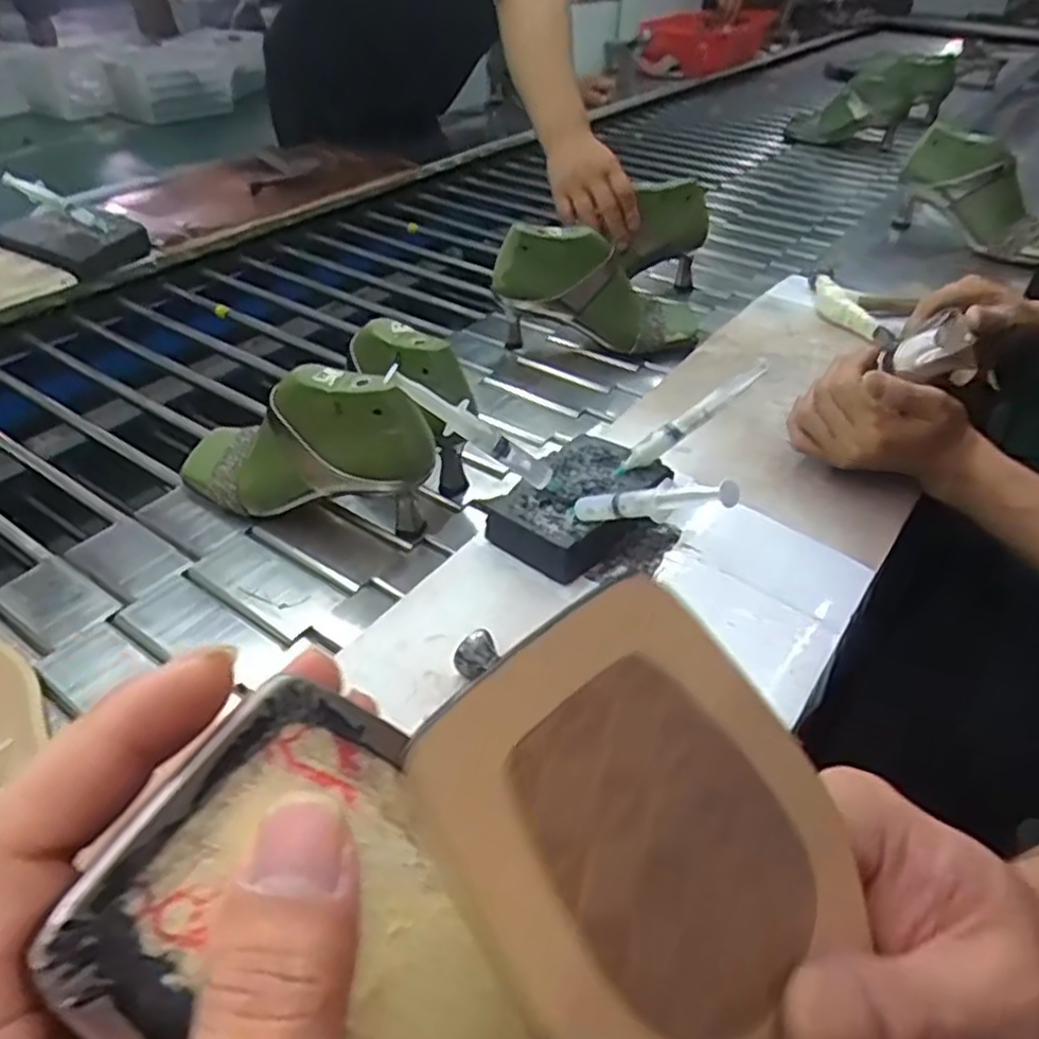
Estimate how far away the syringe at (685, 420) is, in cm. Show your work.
Endpoints: (619, 473), (764, 361)
Physical size ~ 13.7 cm
Apparent size = sqrt((764 - 619)**2 + (473 - 361)**2) = 183 px
Focal length ~ 780 px
Distance = focal length * physical size / apparent size = 780 * 13.7 / 183 = 58.4 cm
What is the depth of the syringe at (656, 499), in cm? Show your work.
Endpoints: (573, 516), (739, 493)
Physical size ~ 10.3 cm
Apparent size = sqrt((739 - 573)**2 + (516 - 493)**2) = 168 px
Distance = focal length * physical size / apparent size = 780 * 10.3 / 168 = 47.8 cm
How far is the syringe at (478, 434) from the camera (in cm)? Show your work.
Endpoints: (389, 370), (547, 485)
Physical size ~ 13.4 cm
Apparent size = sqrt((547 - 389)**2 + (485 - 370)**2) = 195 px
Distance = focal length * physical size / apparent size = 780 * 13.4 / 195 = 53.6 cm
